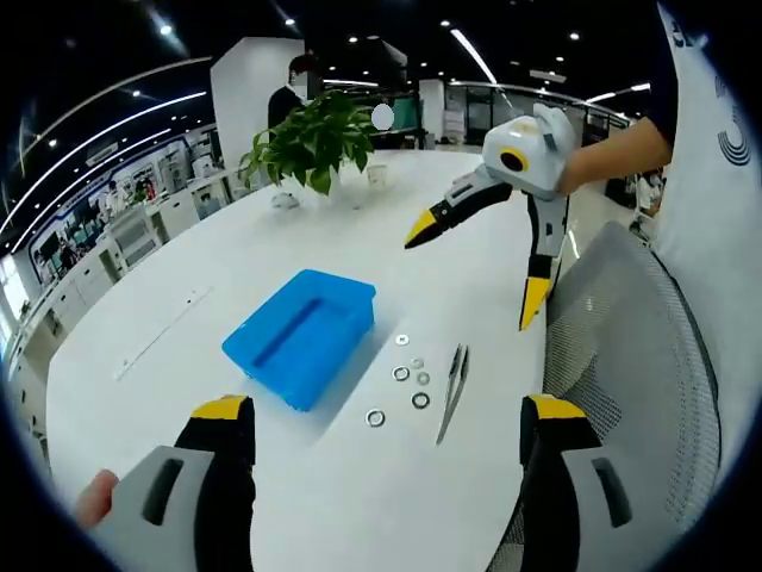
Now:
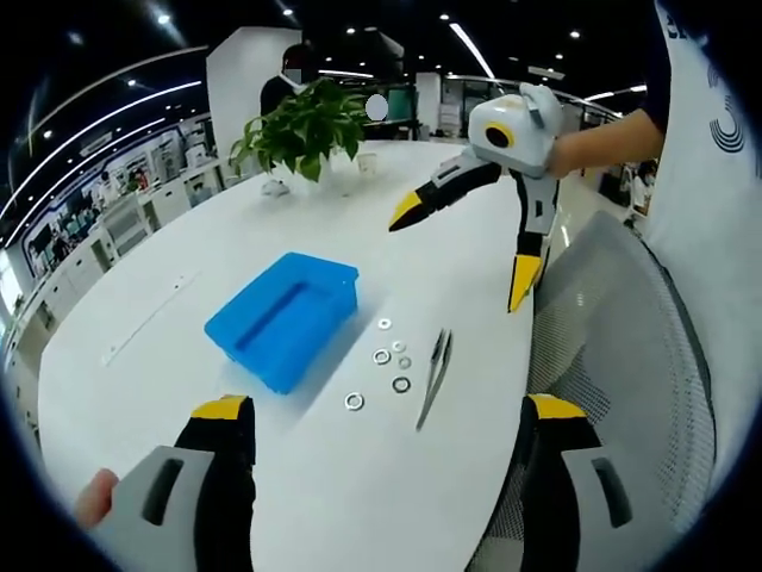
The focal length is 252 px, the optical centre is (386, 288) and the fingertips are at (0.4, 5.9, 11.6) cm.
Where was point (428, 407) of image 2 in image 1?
[447, 422]
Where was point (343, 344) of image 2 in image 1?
[362, 362]
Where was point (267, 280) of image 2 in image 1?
[283, 297]
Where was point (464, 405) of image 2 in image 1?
[482, 419]
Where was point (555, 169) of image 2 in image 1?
[565, 188]
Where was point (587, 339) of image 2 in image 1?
[598, 349]
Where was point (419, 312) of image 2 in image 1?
[435, 328]
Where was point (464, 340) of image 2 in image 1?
[481, 355]
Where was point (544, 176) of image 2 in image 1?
[555, 198]
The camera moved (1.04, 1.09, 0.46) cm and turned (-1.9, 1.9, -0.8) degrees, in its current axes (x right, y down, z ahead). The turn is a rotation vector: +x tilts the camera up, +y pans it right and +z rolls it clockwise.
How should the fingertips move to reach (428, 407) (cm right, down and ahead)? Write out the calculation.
Match in image 1: (447, 422)
Lens distortion: too large to triangulate
Depth by eye: about 21.9 cm
Right of the camera: about 4.0 cm
Down from the camera: about 11.4 cm
From the fingertips = (right, down, depth) - fingertips = (4.0, 11.4, 21.9) - (0.4, 5.9, 11.6) = (3.6, 5.5, 10.3) cm
Between the fingers? no
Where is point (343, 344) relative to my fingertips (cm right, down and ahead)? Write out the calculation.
Match in image 1: (362, 362)
Lens distortion: small
With the camera's turn undone = (362, 362) rotated by (1.9, -1.9, 0.8) degrees = (353, 353)
Disparity in x = 353 - 343 = 10 px
Pixels from centre = 353 - 386 = -33 px
Depth = (focal length * move right - pixels from centre * move ahead) / disparity = (252 * 1.04 - (-33) * 0.46) / 10 = (262.08 - (-15.18)) / 10 = 277.26 / 10 = 27.7 cm
Right of the camera: about -4.8 cm
Down from the camera: about 6.4 cm
From the fingertips = (right, down, depth) - fingertips = (-4.8, 6.4, 27.7) - (0.4, 5.9, 11.6) = (-5.2, 0.5, 16.1) cm
Between the fingers? no
